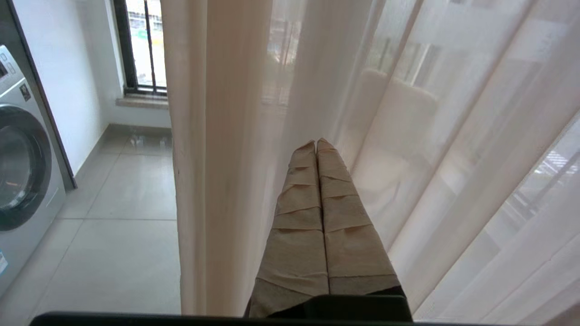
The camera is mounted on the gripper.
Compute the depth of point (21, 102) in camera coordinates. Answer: 42.6 in
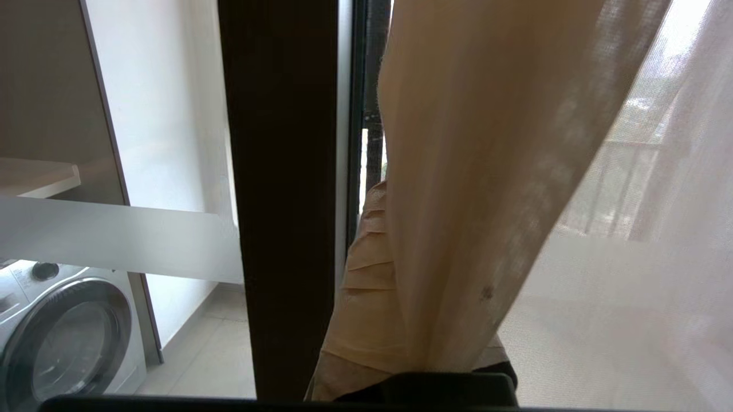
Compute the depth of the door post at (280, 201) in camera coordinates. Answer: 12.2 in
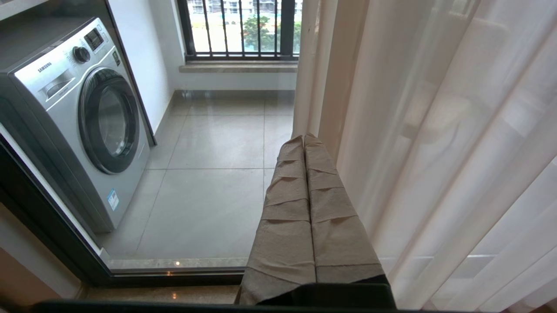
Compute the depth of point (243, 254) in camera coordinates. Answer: 49.6 in
